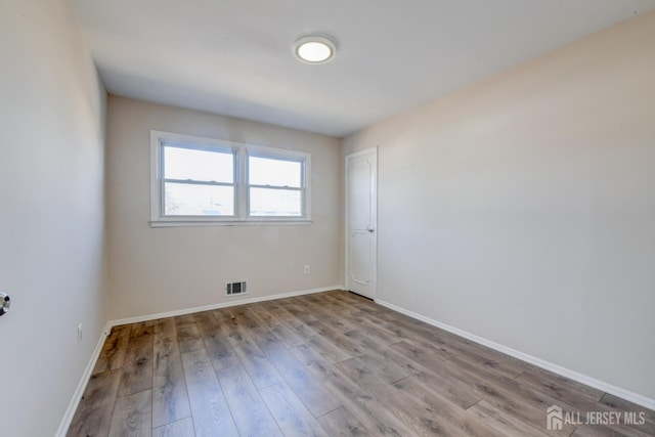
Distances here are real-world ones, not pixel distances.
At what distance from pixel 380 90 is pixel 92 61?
2.57 meters

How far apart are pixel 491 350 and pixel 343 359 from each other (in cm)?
137

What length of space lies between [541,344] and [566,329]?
0.23 meters

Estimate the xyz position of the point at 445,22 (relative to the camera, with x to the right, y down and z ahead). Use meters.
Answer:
(0.79, -1.32, 1.87)

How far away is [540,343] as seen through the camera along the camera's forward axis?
227 centimetres

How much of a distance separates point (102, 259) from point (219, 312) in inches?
53.8

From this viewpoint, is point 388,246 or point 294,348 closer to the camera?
point 294,348

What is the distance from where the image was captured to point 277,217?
407 cm

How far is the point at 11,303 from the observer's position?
1.05 metres

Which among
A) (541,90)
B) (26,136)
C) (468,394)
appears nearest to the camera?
(26,136)

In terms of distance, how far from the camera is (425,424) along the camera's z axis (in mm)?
1631

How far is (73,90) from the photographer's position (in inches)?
69.8

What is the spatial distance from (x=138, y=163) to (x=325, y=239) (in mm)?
2694

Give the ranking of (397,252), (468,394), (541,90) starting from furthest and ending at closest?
1. (397,252)
2. (541,90)
3. (468,394)

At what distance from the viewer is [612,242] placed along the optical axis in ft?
6.32

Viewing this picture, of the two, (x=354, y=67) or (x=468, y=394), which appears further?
(x=354, y=67)

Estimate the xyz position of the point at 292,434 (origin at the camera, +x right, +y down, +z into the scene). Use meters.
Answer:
(-0.20, 1.20, 1.55)

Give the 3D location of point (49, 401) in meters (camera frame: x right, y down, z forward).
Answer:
(-1.37, 0.90, 1.38)

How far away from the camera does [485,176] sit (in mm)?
2666

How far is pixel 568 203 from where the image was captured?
2.13m

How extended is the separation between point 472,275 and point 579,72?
1841 millimetres

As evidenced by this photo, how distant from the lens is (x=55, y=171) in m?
1.51

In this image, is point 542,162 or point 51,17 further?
point 542,162
